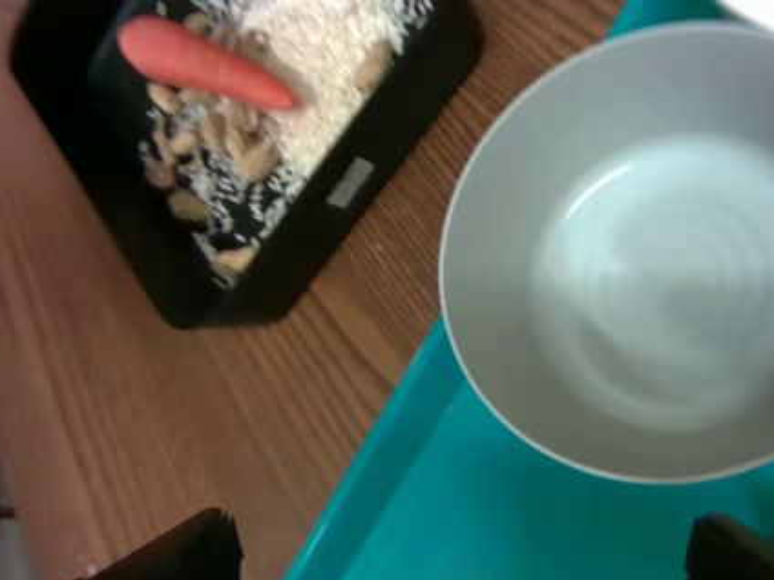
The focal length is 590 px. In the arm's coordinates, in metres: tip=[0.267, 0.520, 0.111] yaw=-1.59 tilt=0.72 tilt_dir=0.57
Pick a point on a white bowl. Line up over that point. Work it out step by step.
White bowl: at (683, 258)
Spot straight below the gripper: (613, 480)
Error right in the picture ≈ 0.026 m
Error up in the picture ≈ 0.071 m
Picture right, in the arm's axes = (cos(yaw), sin(yaw)) = (cos(-1.59), sin(-1.59)) = (-0.019, -1.000)
Picture up, in the arm's axes = (-sin(yaw), cos(yaw)) = (1.000, -0.019)
Move = error right * picture right + error up * picture up = 0.026 * (-0.019, -1.000) + 0.071 * (1.000, -0.019) = (0.071, -0.027) m
Target = tip + move = (0.267, 0.520) + (0.071, -0.027) = (0.338, 0.493) m
Distance to move = sqrt(0.071^2 + (-0.027)^2) = 0.076 m
Lined up before the move (within 0.02 m)? 0.076 >= 0.02, so no
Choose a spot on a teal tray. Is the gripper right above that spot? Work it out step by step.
Teal tray: at (486, 553)
Spot straight below the gripper: (613, 480)
Error right in the picture ≈ -0.045 m
Error up in the picture ≈ -0.028 m
Picture right, in the arm's axes = (cos(yaw), sin(yaw)) = (cos(-1.59), sin(-1.59)) = (-0.019, -1.000)
Picture up, in the arm's axes = (-sin(yaw), cos(yaw)) = (1.000, -0.019)
Move = error right * picture right + error up * picture up = -0.045 * (-0.019, -1.000) + (-0.028) * (1.000, -0.019) = (-0.027, 0.046) m
Target = tip + move = (0.267, 0.520) + (-0.027, 0.046) = (0.240, 0.566) m
Distance to move = sqrt((-0.027)^2 + 0.046^2) = 0.053 m
Lined up (within 0.02 m)? 0.053 >= 0.02, so no
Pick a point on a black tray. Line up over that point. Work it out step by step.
Black tray: at (62, 30)
Spot straight below the gripper: (613, 480)
Error right in the picture ≈ -0.319 m
Error up in the picture ≈ 0.251 m
Picture right, in the arm's axes = (cos(yaw), sin(yaw)) = (cos(-1.59), sin(-1.59)) = (-0.019, -1.000)
Picture up, in the arm's axes = (-sin(yaw), cos(yaw)) = (1.000, -0.019)
Move = error right * picture right + error up * picture up = -0.319 * (-0.019, -1.000) + 0.251 * (1.000, -0.019) = (0.257, 0.314) m
Target = tip + move = (0.267, 0.520) + (0.257, 0.314) = (0.524, 0.834) m
Distance to move = sqrt(0.257^2 + 0.314^2) = 0.406 m
Lined up before the move (within 0.02 m)? 0.406 >= 0.02, so no
